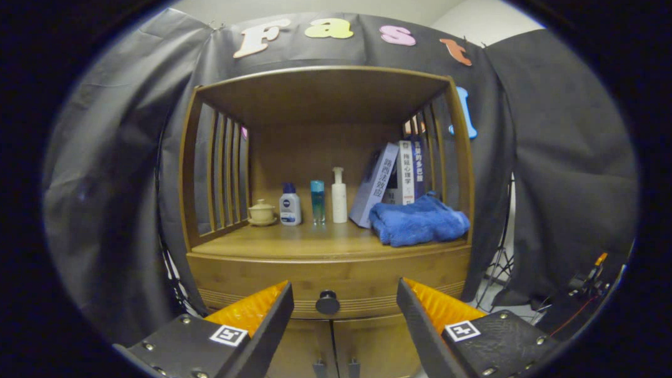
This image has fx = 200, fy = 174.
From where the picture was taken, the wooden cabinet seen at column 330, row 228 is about 51 cm away.
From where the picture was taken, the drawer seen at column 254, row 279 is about 29 cm away.
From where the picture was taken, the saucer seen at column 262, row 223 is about 55 cm away.
